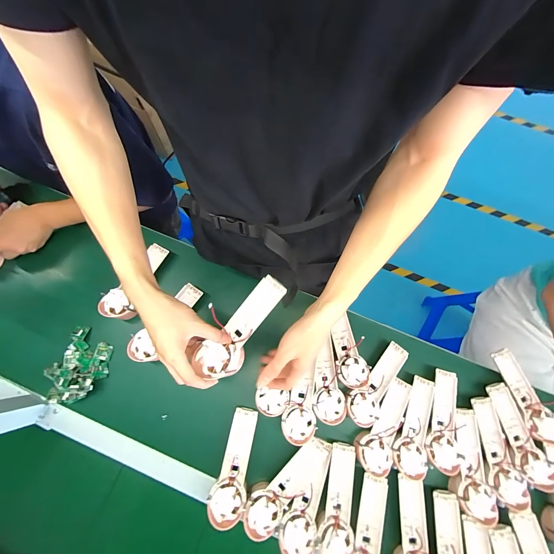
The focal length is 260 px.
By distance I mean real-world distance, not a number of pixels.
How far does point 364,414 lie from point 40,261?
782 millimetres

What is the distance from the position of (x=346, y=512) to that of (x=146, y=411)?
1.387ft

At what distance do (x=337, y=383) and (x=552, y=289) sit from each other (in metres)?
0.539

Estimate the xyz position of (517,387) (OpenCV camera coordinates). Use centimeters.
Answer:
(50.0, 23.0, 54.9)

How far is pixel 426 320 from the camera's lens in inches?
51.17

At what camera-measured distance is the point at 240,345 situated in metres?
0.399

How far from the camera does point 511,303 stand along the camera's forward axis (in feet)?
2.537

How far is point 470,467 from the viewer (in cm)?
49.6

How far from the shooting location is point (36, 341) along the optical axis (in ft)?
1.984

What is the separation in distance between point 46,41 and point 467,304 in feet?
4.986

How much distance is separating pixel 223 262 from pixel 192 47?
29.4cm

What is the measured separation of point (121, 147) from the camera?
0.351 m

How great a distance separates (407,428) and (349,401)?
0.412 ft

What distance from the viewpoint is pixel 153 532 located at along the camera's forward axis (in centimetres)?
46.9

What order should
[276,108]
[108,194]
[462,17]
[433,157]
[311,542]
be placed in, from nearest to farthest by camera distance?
[462,17], [276,108], [433,157], [108,194], [311,542]

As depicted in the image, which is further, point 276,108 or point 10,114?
point 10,114

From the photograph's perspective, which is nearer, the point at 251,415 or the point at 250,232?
the point at 250,232

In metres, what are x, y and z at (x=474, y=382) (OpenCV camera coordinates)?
(0.412, 0.219, 0.550)

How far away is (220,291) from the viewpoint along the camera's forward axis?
63.9 cm

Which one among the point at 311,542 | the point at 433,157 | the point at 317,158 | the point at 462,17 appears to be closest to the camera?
the point at 462,17

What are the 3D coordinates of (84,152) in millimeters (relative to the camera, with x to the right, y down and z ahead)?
(-220, -143, 302)

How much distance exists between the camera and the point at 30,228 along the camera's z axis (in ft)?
1.796

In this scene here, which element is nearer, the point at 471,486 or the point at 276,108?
the point at 276,108
